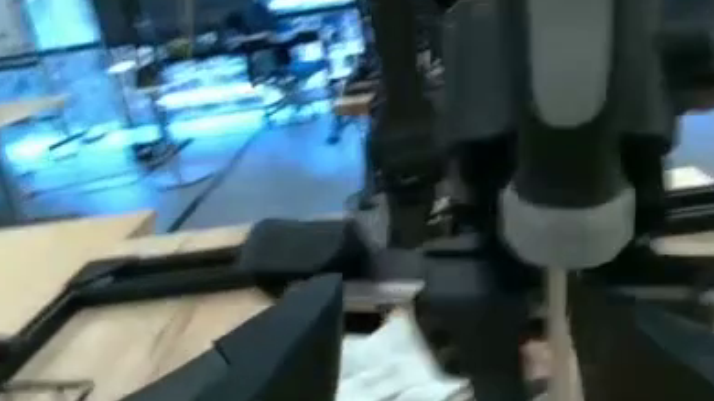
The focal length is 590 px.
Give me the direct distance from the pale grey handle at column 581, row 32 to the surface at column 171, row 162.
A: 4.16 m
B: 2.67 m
A
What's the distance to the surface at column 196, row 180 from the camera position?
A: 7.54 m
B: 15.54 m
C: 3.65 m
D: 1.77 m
C
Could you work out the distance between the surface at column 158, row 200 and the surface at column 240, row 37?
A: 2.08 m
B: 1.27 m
B
